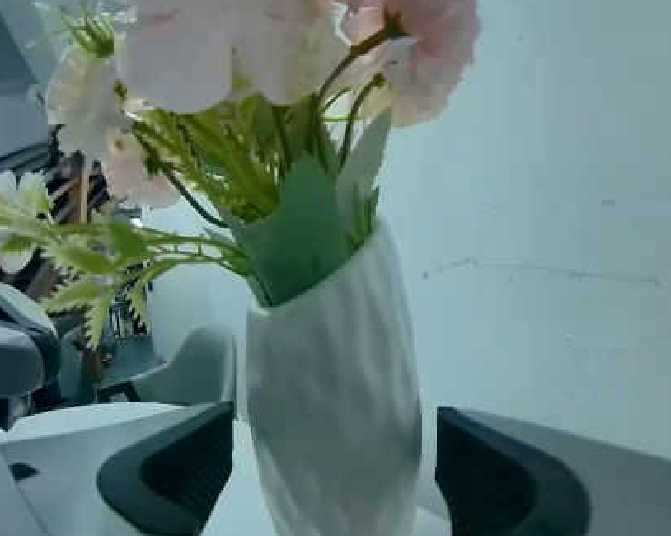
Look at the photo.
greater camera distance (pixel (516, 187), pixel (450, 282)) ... pixel (450, 282)
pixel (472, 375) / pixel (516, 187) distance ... 0.325 m
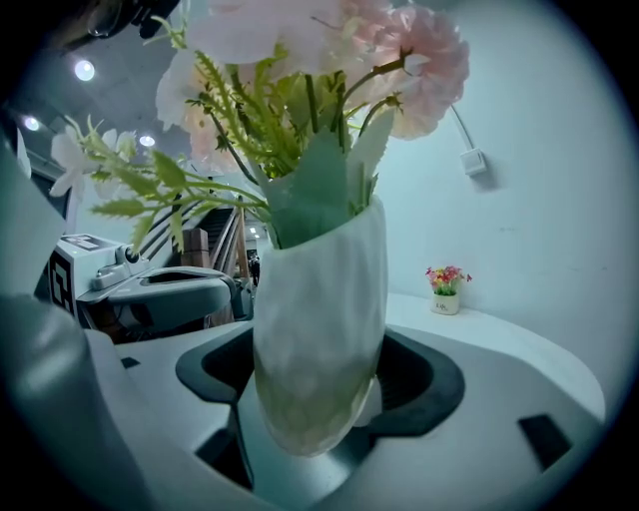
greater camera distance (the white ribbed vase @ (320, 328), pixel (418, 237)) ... pixel (418, 237)
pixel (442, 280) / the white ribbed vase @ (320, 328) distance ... 0.670 m
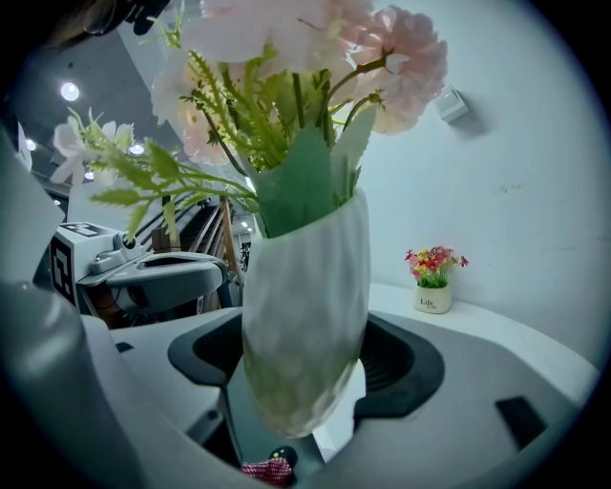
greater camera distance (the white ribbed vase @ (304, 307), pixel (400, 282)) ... pixel (400, 282)
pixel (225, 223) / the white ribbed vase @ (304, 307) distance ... 3.249 m
